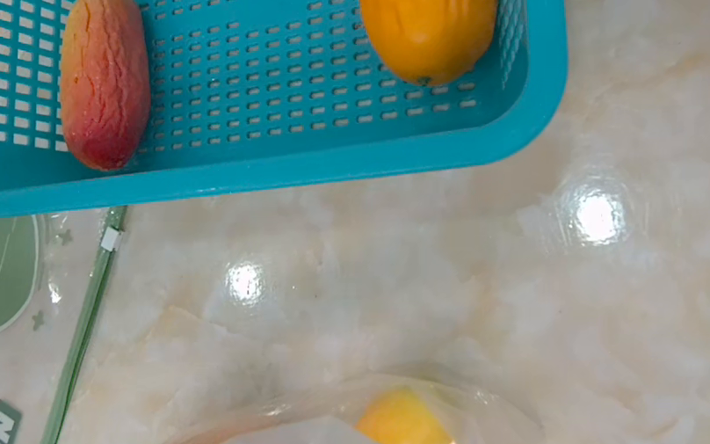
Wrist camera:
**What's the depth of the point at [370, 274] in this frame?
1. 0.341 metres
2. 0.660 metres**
1.

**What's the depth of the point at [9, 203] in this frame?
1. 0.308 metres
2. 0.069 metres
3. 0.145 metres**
1.

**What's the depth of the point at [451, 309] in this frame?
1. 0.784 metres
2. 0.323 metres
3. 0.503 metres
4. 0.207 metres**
2.

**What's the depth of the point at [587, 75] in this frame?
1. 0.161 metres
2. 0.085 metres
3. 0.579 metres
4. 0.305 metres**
4.

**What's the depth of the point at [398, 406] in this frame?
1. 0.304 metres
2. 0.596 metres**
1.

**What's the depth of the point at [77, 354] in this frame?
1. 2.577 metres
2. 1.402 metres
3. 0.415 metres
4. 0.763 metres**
3.

